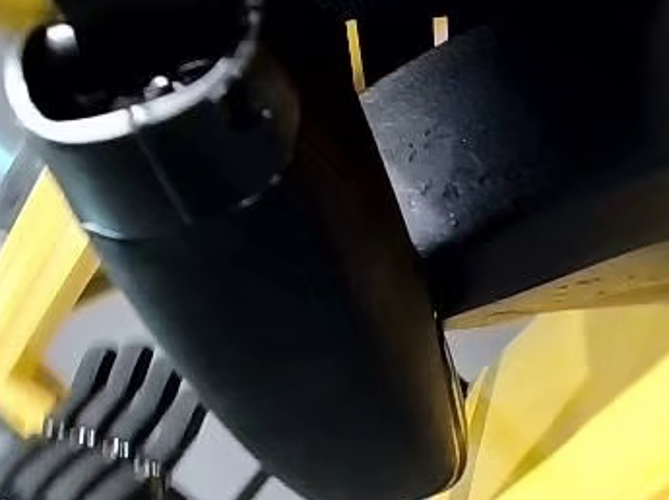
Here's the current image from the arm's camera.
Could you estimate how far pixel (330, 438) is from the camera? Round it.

From where the picture was taken, pixel (330, 438) is about 3 inches away.

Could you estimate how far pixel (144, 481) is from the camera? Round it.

From where the picture was taken, pixel (144, 481) is about 12 inches away.

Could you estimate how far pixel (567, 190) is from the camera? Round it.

From where the picture was taken, pixel (567, 190) is about 3 inches away.

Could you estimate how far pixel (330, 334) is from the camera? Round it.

From where the picture was taken, pixel (330, 334) is about 3 inches away.

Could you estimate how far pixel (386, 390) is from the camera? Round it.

From where the picture was taken, pixel (386, 390) is about 3 inches away.

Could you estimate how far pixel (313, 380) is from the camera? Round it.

From where the picture was taken, pixel (313, 380) is about 3 inches away.

